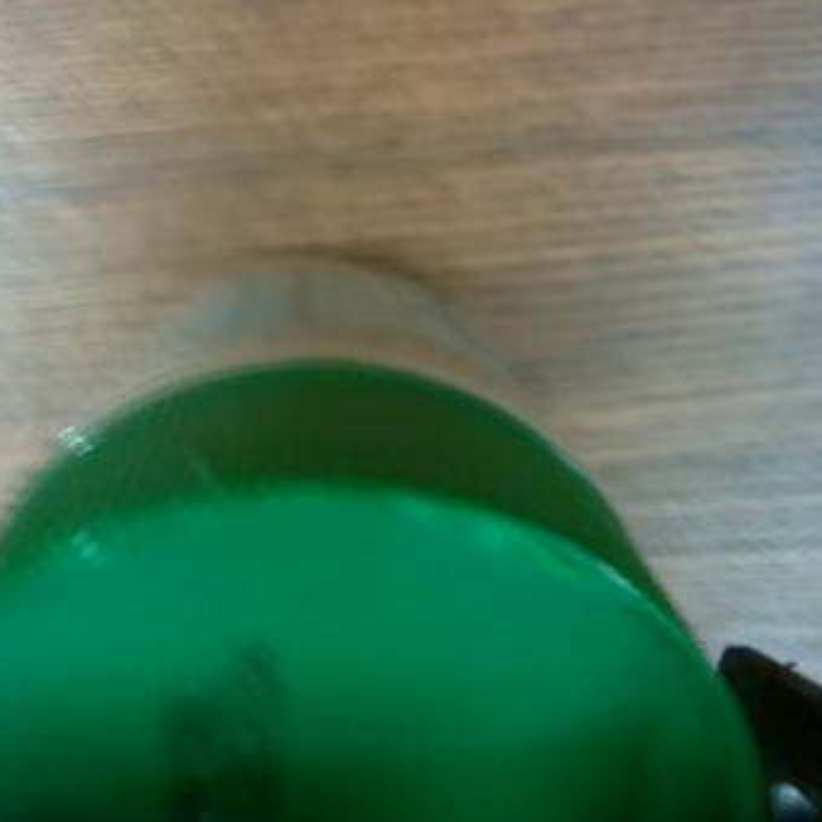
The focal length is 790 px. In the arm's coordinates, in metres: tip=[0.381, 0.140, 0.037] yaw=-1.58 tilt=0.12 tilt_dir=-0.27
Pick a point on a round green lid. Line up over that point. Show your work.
Round green lid: at (315, 658)
Spot straight below the gripper: (323, 507)
Offset right in the image ≈ -0.001 m
Offset up in the image ≈ 0.022 m, after correcting for the viewing angle (in raw pixels, the point is below the landing spot)
Image right, in the arm's axes = (cos(yaw), sin(yaw)) = (cos(-1.58), sin(-1.58)) = (-0.009, -1.000)
Image up, in the arm's axes = (-sin(yaw), cos(yaw)) = (1.000, -0.009)
Move = offset right * image right + offset up * image up = -0.001 * (-0.009, -1.000) + 0.022 * (1.000, -0.009) = (0.022, 0.001) m
Target = tip + move = (0.381, 0.140) + (0.022, 0.001) = (0.403, 0.141) m
Distance to move = sqrt(0.022^2 + 0.001^2) = 0.022 m
Lined up to begin with (within 0.02 m)? 0.022 >= 0.02, so no
